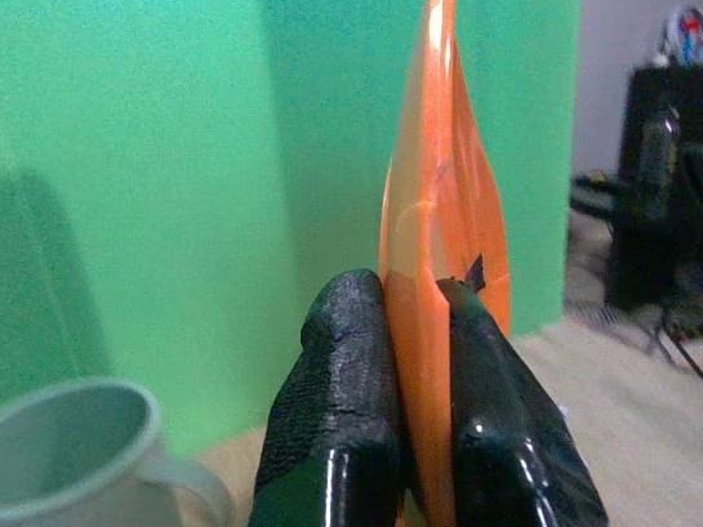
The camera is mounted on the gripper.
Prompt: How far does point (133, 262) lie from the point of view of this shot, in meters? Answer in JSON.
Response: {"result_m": 0.270}

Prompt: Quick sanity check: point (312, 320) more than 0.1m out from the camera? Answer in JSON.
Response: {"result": false}

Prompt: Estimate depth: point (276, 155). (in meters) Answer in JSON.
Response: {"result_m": 0.289}

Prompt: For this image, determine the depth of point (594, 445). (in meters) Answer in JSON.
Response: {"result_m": 0.317}

